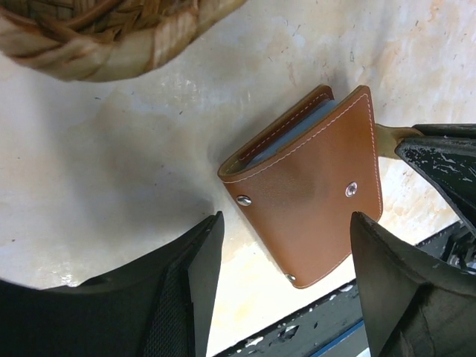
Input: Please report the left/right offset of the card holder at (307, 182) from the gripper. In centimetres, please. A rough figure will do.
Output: Approximately 1 cm to the right.
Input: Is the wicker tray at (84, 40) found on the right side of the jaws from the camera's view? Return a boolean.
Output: False
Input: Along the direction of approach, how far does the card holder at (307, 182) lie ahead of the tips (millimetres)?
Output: It's 17 mm.
